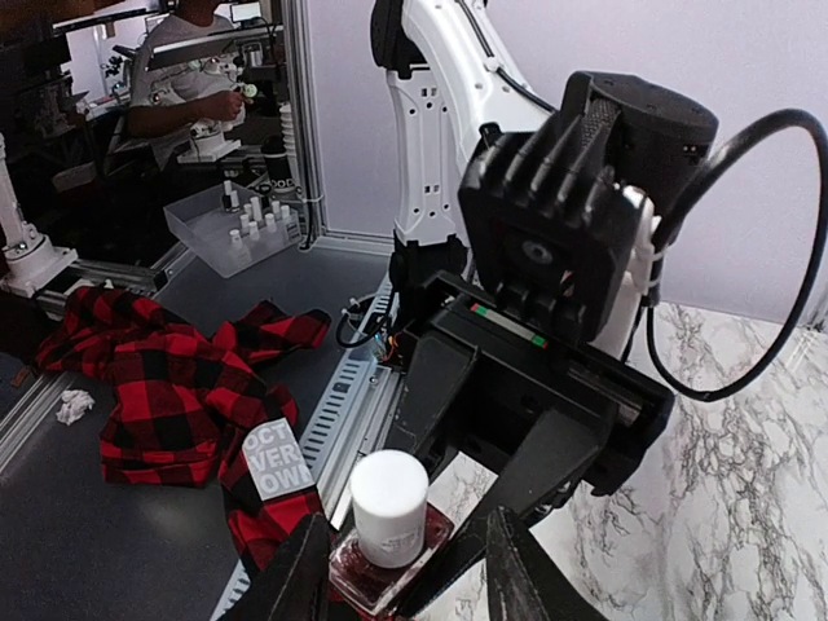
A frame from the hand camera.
Would the grey tag remain out ahead of the end effector after it moves 50 centimetres forward?
Answer:
no
Quick one: is the grey tag leftward of the tool tip?
Answer:
yes
What lateral offset separates the white cap seen at (x=390, y=481) from the gripper's fingertips in centimetres? Count right as positive.
Answer:
-0.4
What 3D move, in the hand's own frame, puts the fingertips on the bottle seen at (x=401, y=531) in centimetres? Positive means right and down and forward.
Answer:
-0.1, -1.0, -0.6
How much higher or lower than the tool line is the white cap seen at (x=390, y=481), as seen by the wrist camera in centimetres? Positive means down.
Answer:
-2.0
